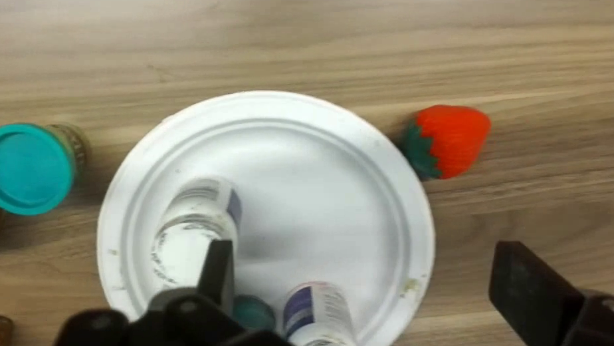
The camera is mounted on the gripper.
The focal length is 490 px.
1. What's the distance from my viewpoint to the toy strawberry seen at (453, 142)?
1) 96.5 centimetres
2) 15.2 centimetres
3) 52.1 centimetres
4) 28.1 centimetres
4
2. How long would a straight line from the toy strawberry seen at (453, 142) to the spot at pixel (147, 81) be?
1) 30.9 centimetres
2) 18.7 centimetres
2
3. Please report the distance between the lens and the spot at pixel (456, 330).
1) 36.5 centimetres
2) 20.7 centimetres
3) 64.4 centimetres
1
4. I'd like the distance from the camera to the spot at pixel (473, 47).
1) 31.3 centimetres
2) 17.7 centimetres
1
5. Please estimate how far the spot at pixel (460, 315) lies from the spot at pixel (484, 22).
1) 12.8 centimetres
2) 20.3 centimetres
2
6. Give me the depth of the spot at pixel (460, 315).
1) 7.5 centimetres
2) 16.5 centimetres
3) 3.4 centimetres
4) 36.2 centimetres
4
7. Tell me the distance between the camera and the spot at pixel (42, 239).
1) 181.2 centimetres
2) 101.7 centimetres
3) 57.1 centimetres
4) 32.1 centimetres
4
